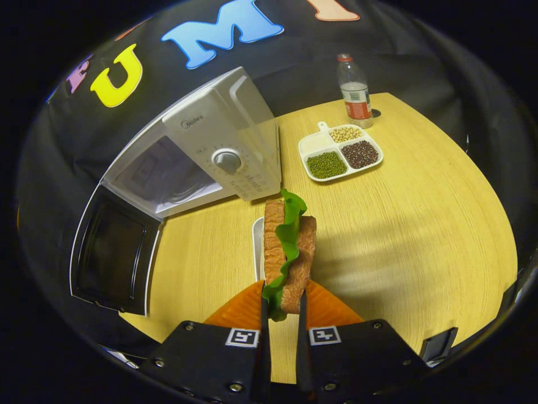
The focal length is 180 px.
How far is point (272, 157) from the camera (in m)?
0.334
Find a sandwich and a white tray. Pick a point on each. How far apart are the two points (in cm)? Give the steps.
Sandwich: at (290, 228), depth ≈ 12.3 cm
White tray: at (317, 143), depth ≈ 36.9 cm
Offset across the image ≈ 18.9 cm
Depth offset = 36.9 − 12.3 = 24.6 cm
Distance = √(offset across the image² + depth offset²) = √(18.9² + 24.6²) = 31.0 cm
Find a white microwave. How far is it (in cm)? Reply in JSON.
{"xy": [198, 159], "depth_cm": 24.8}
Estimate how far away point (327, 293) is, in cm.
11.0
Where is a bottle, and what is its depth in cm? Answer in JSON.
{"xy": [360, 100], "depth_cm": 28.9}
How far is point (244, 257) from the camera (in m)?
0.314
